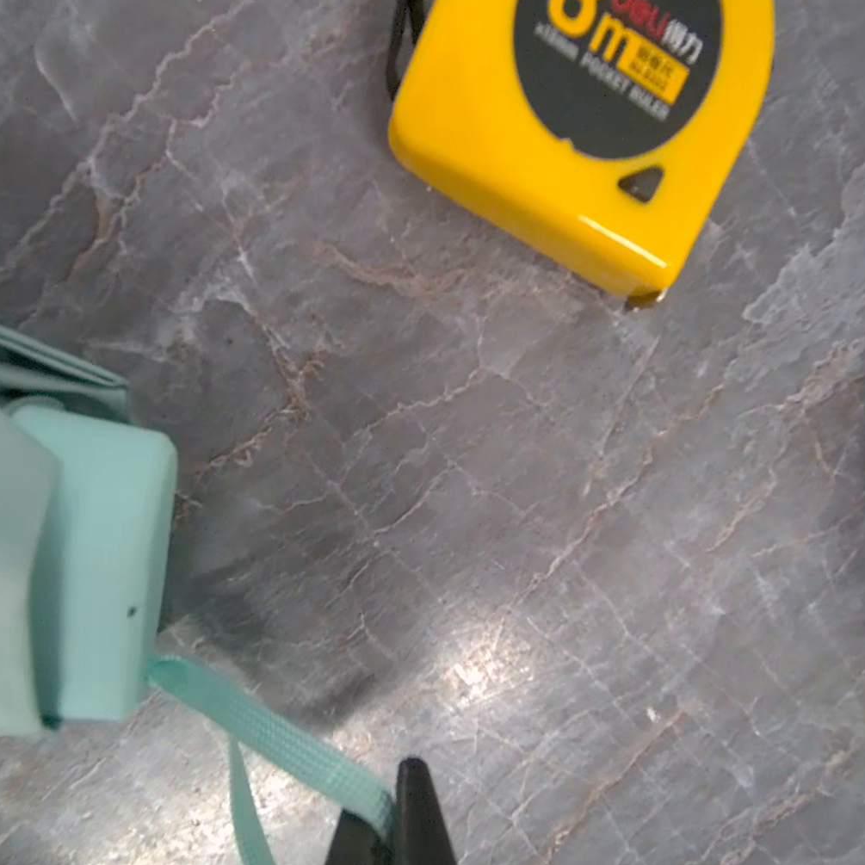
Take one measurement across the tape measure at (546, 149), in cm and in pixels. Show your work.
Real span: about 6.0 cm
Opposite edges: (392, 149), (740, 149)
Span in pixels = 740 - 392 = 348 px
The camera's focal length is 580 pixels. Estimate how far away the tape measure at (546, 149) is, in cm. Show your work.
Distance from the camera = focal length * real span / span in pixels = 580 * 6.0 / 348 = 10.0 cm
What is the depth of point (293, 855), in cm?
13.5
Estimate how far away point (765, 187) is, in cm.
12.7
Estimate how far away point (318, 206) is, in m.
0.119
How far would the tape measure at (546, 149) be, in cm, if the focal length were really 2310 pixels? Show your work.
Distance from the camera = focal length * real span / span in pixels = 2310 * 6.0 / 348 = 39.8 cm
